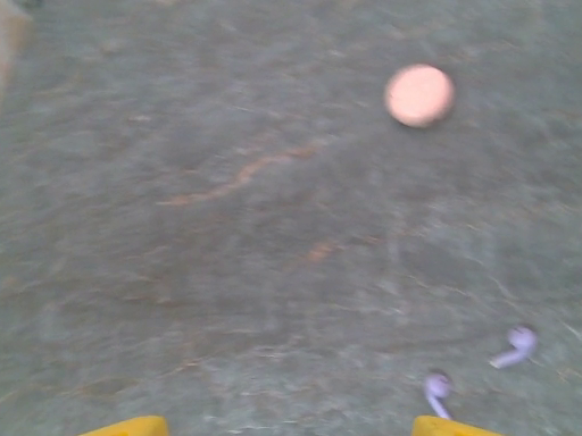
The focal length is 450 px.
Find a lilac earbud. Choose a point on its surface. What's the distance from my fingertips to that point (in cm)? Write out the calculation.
Where the fingertips would meet: pixel (289, 435), depth ≈ 9.3 cm
Lilac earbud: pixel (524, 340), depth ≈ 29.0 cm
Forward = object depth - fingertip depth = 29.0 - 9.3 = 19.7 cm
Right of the fingertips ≈ 15.5 cm
Down from the fingertips ≈ 1.2 cm
Total distance = sqrt(forward^2 + right^2 + down^2) = sqrt(19.7^2 + 15.5^2 + 1.2^2) = 25.1 cm
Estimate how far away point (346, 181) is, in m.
0.380
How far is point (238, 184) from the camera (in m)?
0.425
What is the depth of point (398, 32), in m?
0.401
